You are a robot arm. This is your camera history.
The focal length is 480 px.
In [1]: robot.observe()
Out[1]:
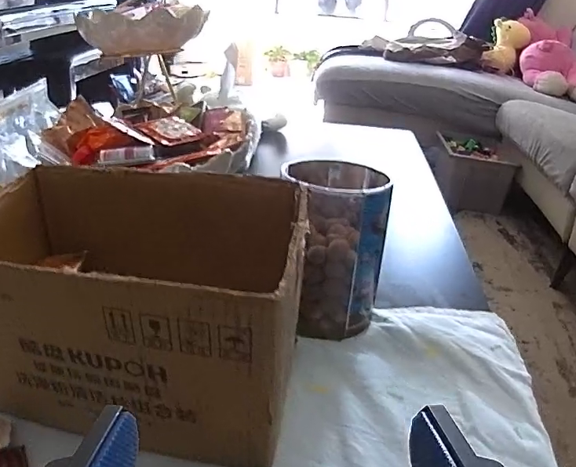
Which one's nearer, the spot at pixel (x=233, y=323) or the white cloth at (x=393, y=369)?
the spot at pixel (x=233, y=323)

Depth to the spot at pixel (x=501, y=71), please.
214 cm

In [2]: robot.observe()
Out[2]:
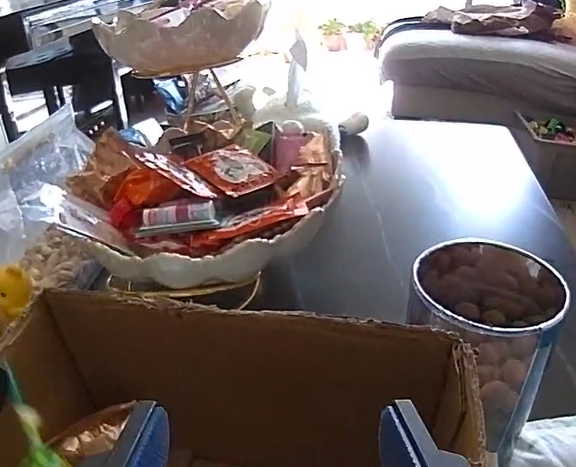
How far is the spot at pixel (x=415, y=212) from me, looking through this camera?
61 cm

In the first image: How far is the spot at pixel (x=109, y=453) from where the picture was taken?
9 cm

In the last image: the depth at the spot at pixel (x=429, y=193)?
65 cm

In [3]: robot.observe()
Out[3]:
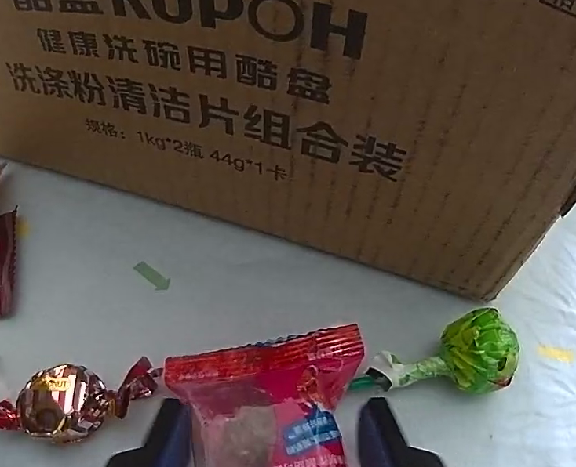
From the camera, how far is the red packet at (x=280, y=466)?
10 cm

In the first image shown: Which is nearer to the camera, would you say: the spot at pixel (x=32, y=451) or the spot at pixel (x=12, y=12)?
the spot at pixel (x=32, y=451)

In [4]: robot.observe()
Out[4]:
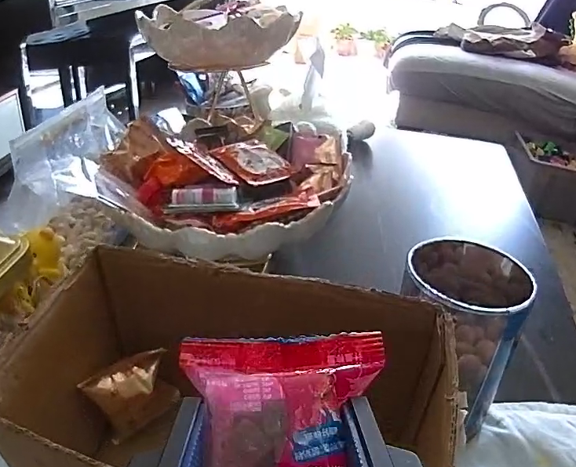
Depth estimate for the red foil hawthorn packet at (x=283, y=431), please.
10 cm

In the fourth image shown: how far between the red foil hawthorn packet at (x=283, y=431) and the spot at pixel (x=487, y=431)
33 cm

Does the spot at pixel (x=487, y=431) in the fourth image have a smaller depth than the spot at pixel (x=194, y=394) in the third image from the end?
no

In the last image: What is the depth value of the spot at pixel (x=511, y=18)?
309 cm

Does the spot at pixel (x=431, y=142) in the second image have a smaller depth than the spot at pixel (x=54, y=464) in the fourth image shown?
no

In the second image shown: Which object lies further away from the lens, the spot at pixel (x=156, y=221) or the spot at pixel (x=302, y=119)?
the spot at pixel (x=302, y=119)

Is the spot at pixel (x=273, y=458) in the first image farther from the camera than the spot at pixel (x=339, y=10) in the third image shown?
yes

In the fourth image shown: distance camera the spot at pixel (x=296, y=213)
46 cm

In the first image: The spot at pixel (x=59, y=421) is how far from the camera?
30 cm

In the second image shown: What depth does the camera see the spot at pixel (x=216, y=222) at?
41 cm

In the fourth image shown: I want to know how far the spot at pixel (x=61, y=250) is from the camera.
49 cm

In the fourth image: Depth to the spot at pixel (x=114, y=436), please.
33 cm

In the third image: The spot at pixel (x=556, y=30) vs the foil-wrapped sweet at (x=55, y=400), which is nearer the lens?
the spot at pixel (x=556, y=30)

